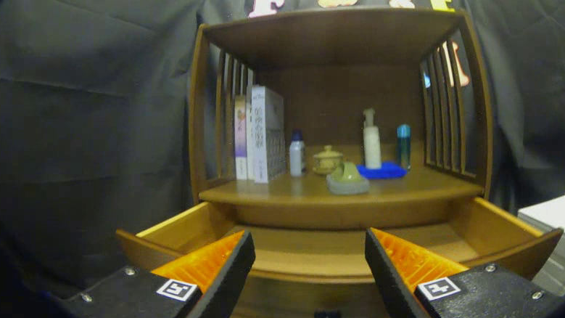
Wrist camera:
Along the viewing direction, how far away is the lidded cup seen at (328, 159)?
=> 58.8 cm.
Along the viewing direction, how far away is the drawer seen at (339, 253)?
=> 39.1 cm.
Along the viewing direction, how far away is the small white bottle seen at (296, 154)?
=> 59.8 cm.
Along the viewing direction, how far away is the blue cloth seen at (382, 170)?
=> 52.0 cm.
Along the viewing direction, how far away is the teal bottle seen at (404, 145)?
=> 55.6 cm.
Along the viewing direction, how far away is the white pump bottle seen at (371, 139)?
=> 58.8 cm.
